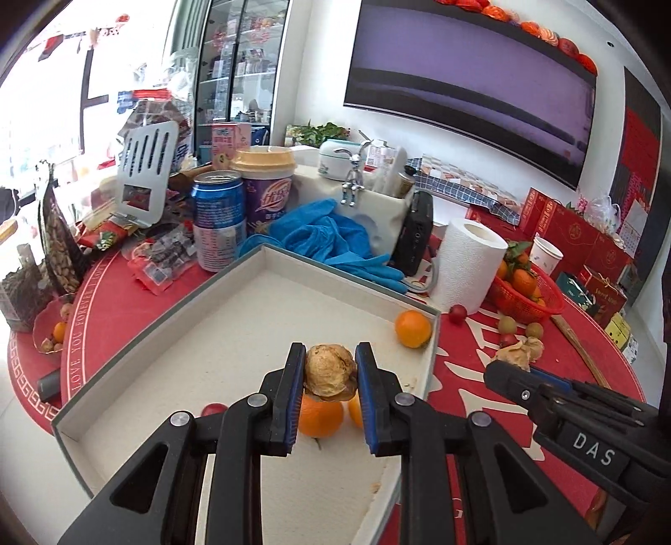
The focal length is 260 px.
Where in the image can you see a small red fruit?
(214, 409)

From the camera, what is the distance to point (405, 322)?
225 mm

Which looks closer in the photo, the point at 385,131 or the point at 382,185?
the point at 382,185

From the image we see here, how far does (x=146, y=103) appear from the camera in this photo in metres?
0.229

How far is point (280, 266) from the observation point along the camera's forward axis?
28.6cm

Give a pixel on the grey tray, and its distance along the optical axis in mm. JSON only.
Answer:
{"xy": [176, 360], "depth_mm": 183}

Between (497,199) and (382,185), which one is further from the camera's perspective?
(497,199)

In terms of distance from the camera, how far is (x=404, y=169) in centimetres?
27.9

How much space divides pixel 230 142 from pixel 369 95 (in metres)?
1.677

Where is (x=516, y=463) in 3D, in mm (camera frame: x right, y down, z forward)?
(50, 48, 43)

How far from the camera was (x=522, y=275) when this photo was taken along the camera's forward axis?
270mm

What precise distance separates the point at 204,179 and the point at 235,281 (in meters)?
0.115

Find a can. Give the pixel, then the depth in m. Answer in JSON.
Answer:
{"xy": [217, 218], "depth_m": 0.242}

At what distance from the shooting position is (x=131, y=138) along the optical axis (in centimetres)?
24.8

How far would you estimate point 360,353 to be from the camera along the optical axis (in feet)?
0.341

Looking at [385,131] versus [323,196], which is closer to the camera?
[323,196]

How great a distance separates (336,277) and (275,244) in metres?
0.091

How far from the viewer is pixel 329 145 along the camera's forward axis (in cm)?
28.6

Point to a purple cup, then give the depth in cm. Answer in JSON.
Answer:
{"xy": [269, 193], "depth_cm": 27.9}

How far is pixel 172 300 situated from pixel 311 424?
199mm

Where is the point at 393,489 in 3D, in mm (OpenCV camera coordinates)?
(37, 116, 110)
